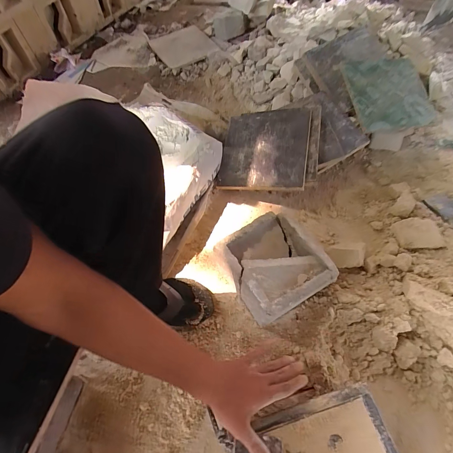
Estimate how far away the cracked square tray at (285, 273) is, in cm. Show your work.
Opposite edges: (242, 300), (321, 248)
Physical size ≈ 22.1 cm
Size in the image = √((321 - 242)² + (300 - 248)²) = 95 px
Focal length ≈ 270 px
Distance from the camera = focal length · physical size / size in the image = 270 · 22.1 / 95 = 62.8 cm
